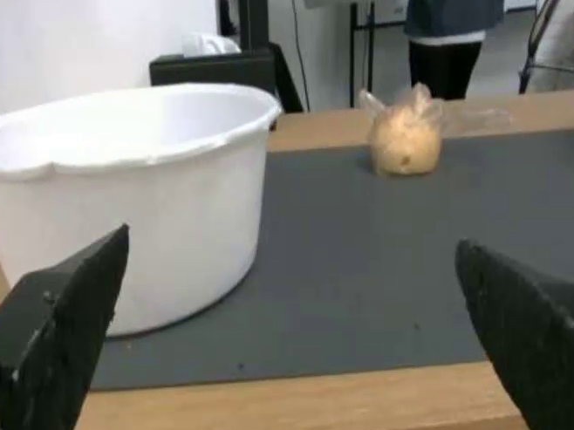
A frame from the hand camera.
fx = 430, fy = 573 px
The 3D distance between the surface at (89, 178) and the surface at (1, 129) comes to 18.1 cm.
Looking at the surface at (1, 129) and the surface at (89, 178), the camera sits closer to the surface at (89, 178).
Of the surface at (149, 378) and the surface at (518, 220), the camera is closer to the surface at (149, 378).
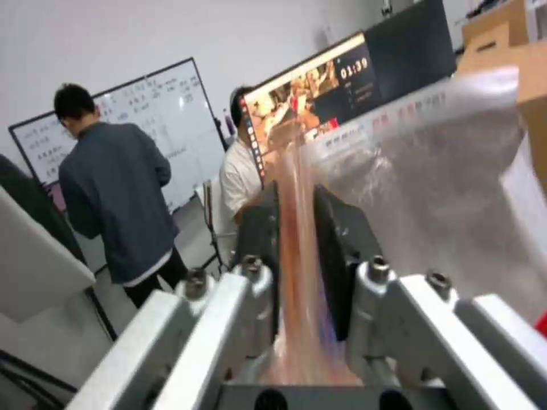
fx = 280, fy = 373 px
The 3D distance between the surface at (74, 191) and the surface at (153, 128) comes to 122.0 cm.
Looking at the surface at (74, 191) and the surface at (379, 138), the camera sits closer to the surface at (379, 138).
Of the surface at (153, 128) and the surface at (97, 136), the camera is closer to the surface at (97, 136).
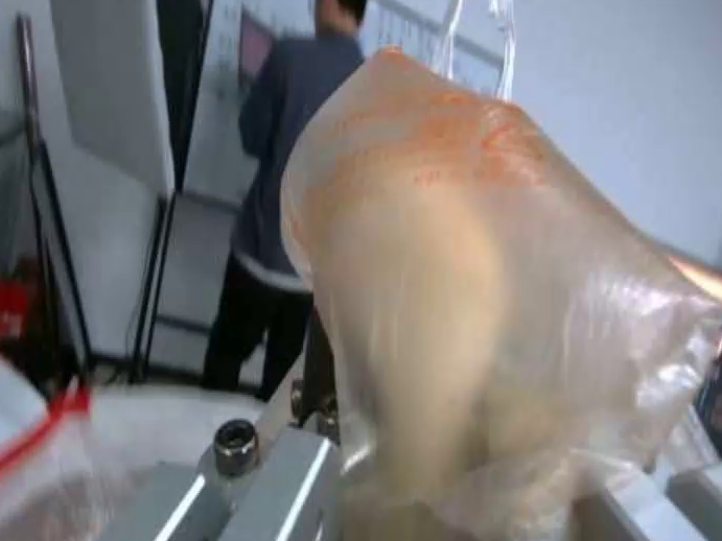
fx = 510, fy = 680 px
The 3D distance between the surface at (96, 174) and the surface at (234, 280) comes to 104.3 cm.
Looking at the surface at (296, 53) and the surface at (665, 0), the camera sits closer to the surface at (296, 53).
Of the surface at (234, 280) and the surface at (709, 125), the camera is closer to the surface at (234, 280).
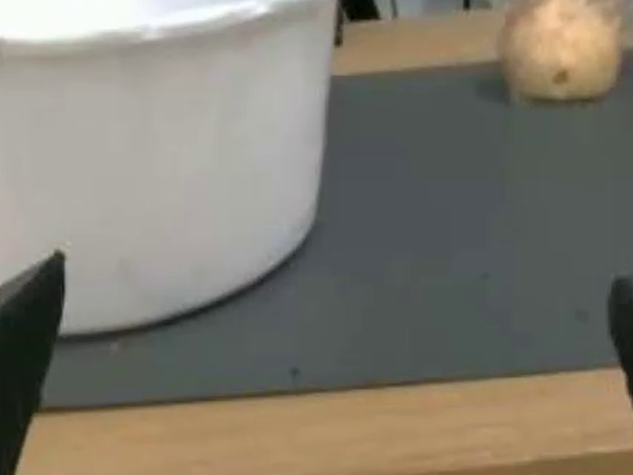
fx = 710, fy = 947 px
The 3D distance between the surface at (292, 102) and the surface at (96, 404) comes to 12.0 cm.
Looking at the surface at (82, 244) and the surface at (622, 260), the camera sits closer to the surface at (82, 244).
